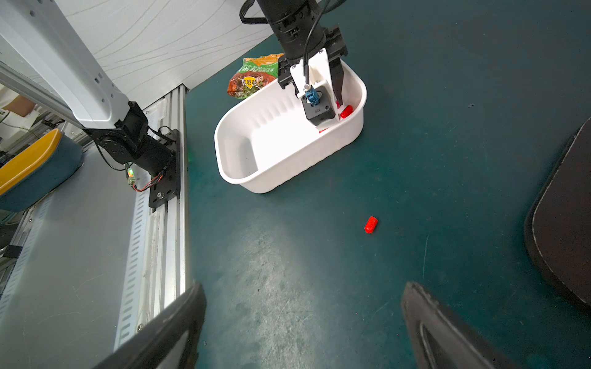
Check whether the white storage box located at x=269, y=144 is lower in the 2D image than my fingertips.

no

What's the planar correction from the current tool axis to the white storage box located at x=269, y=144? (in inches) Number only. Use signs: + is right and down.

-2.5, 1.4

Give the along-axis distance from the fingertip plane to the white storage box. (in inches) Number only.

13.2

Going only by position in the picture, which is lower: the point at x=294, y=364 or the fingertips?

the point at x=294, y=364

